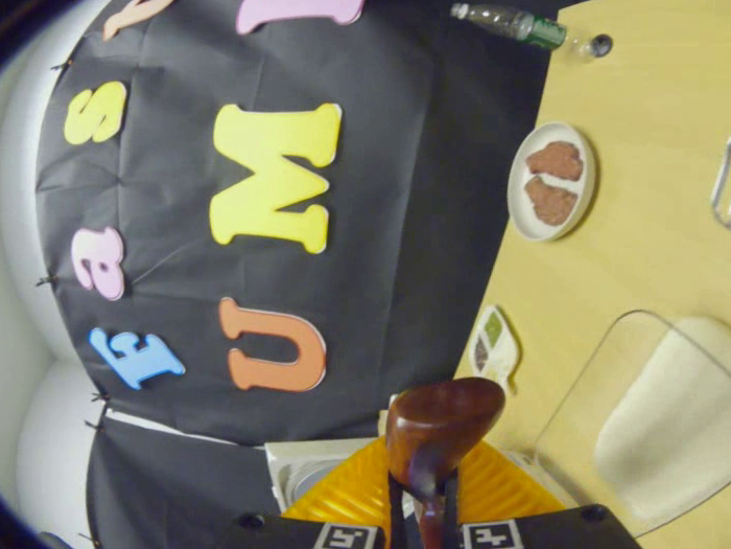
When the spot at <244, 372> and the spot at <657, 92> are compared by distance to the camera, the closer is the spot at <657, 92>.
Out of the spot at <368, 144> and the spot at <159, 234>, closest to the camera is the spot at <368, 144>.
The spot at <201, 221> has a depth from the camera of 30.5 inches.
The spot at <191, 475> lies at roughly 34.7 inches from the camera.
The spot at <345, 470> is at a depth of 3.8 inches.
